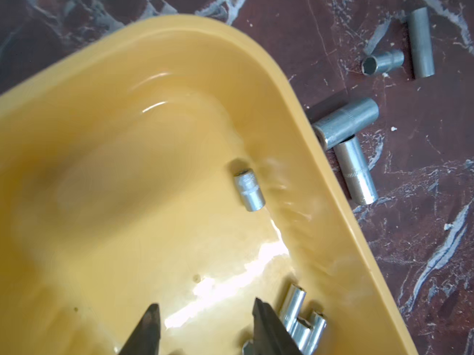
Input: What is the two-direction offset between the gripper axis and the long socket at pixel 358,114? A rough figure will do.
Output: Right 10cm and up 5cm
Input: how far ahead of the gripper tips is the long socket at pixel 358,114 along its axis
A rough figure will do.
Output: 10cm
